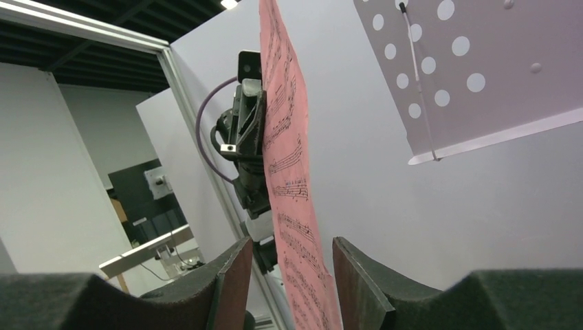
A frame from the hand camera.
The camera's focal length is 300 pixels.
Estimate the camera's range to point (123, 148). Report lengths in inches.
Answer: 128.5
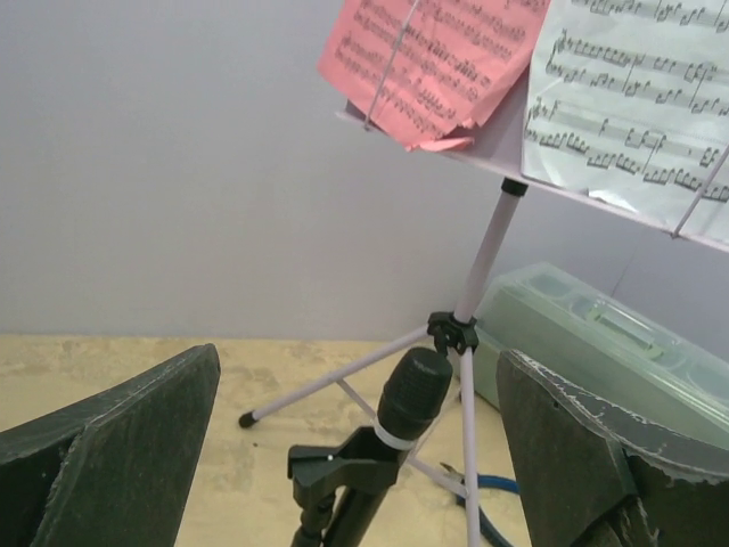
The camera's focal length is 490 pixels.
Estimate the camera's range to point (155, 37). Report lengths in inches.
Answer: 23.3
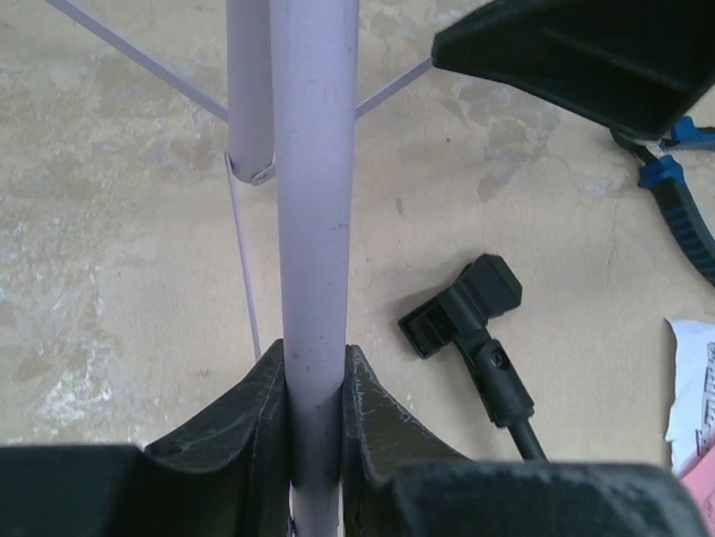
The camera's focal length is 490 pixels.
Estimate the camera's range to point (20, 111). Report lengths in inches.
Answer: 9.7
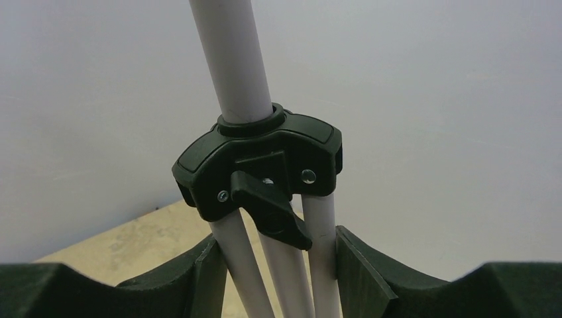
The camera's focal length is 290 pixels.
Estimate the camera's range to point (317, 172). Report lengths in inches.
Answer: 3.7
